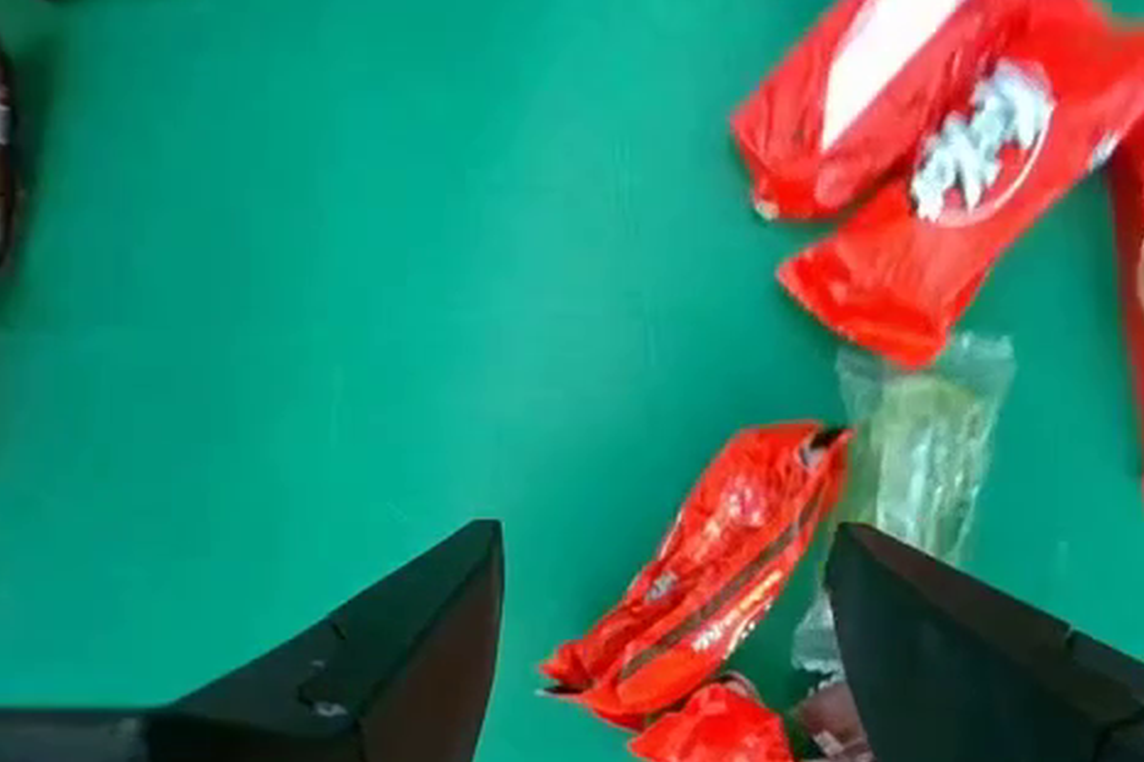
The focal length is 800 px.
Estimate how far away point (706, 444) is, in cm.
19.2
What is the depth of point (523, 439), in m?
0.199
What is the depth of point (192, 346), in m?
0.212
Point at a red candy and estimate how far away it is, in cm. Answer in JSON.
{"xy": [888, 280], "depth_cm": 17.1}
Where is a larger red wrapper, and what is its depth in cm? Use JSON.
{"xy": [657, 645], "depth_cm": 17.2}
